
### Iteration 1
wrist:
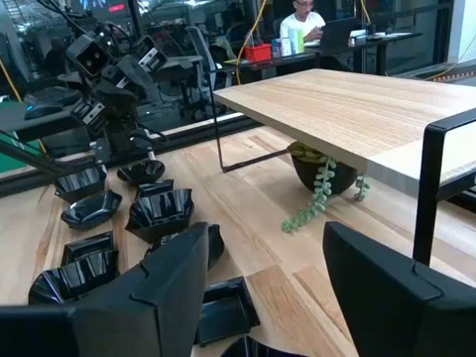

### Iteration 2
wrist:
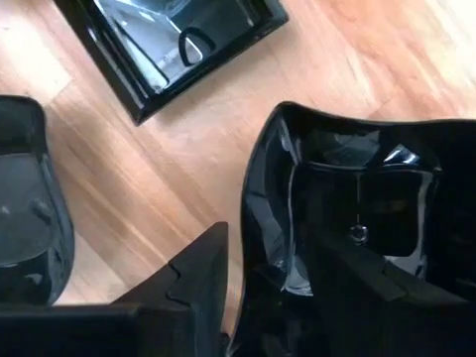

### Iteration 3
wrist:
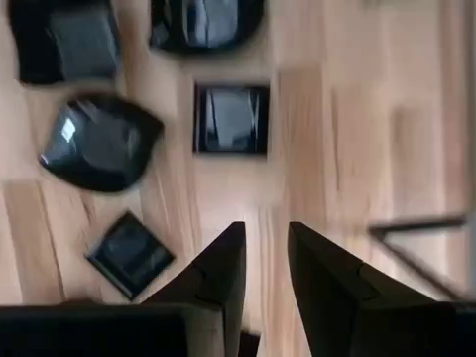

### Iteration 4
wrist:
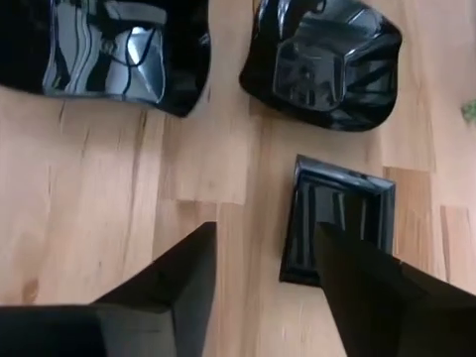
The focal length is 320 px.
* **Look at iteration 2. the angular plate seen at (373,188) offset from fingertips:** 34 millimeters right, then 15 millimeters up, then 3 millimeters forward.
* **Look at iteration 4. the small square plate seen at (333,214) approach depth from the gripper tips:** 59 millimeters.
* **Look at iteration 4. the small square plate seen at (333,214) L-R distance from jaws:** 40 millimeters right.
